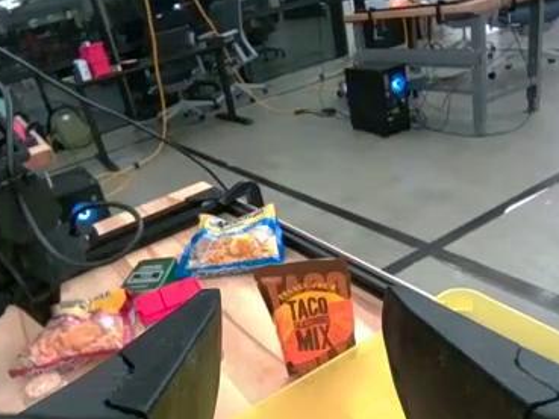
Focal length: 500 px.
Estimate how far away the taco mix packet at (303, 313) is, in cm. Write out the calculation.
True size ~ 7.2 cm
Endpoints: (274, 324), (352, 296)
Size in the image = sqrt((352 - 274)**2 + (324 - 296)**2) = 83 px
Distance from the camera = focal length * true size / size in the image = 500 * 7.2 / 83 = 43.4 cm
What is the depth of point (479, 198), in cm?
251.1
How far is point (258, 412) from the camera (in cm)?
35.0
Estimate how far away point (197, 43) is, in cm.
472.1
